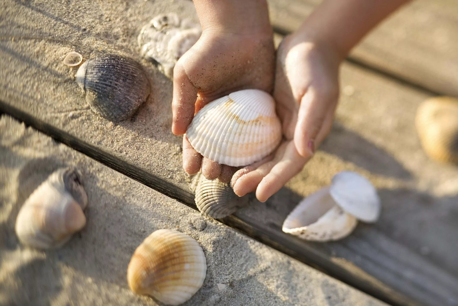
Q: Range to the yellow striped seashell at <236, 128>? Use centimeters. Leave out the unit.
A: 25
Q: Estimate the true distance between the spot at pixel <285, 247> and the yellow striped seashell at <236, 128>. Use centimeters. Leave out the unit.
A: 9
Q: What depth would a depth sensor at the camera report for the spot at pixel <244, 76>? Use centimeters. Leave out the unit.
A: 28
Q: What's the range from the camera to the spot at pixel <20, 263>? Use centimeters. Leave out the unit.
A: 23
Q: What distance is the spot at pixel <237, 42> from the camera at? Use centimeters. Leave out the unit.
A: 27
